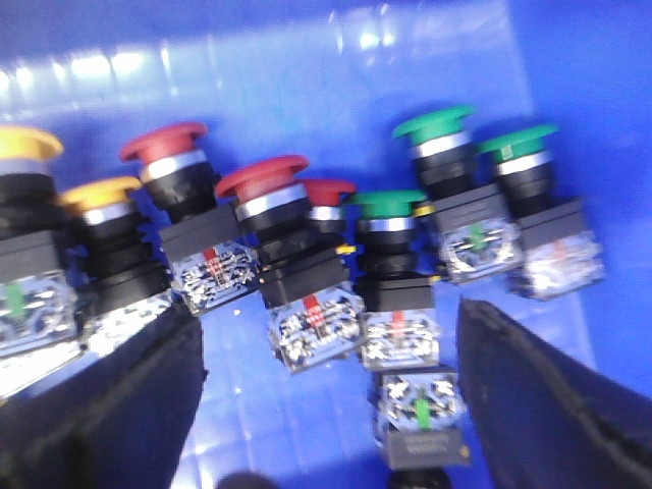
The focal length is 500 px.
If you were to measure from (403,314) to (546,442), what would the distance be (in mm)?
137

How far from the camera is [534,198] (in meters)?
0.23

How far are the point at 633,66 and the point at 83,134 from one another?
232 millimetres

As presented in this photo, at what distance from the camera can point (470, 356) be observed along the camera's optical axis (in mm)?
109

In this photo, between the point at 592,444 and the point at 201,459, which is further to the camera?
the point at 201,459

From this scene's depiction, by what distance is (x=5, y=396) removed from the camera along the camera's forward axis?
18.3 centimetres

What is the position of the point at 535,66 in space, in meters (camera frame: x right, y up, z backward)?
(0.105, 0.079, -0.255)

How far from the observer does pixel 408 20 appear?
25.2 cm

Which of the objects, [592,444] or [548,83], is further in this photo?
[548,83]

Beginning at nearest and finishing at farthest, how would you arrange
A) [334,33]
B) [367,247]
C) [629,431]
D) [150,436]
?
[629,431] < [150,436] < [367,247] < [334,33]

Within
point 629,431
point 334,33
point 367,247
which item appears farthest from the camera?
point 334,33

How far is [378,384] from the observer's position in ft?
0.73

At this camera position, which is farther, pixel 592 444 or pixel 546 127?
pixel 546 127

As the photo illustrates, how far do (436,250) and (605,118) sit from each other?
3.72 inches

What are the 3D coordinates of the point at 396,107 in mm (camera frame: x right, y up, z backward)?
(34, 57, -245)

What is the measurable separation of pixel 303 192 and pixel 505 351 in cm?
11.3

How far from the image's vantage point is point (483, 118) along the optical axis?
25.1cm

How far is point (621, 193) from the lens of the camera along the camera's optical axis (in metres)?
0.23

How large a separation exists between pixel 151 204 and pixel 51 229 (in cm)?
5.3

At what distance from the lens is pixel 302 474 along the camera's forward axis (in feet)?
0.78

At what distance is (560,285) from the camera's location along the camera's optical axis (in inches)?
9.00

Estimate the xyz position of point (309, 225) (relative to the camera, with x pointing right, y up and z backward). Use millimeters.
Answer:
(-7, -1, -192)

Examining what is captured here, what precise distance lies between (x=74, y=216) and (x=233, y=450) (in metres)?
0.13
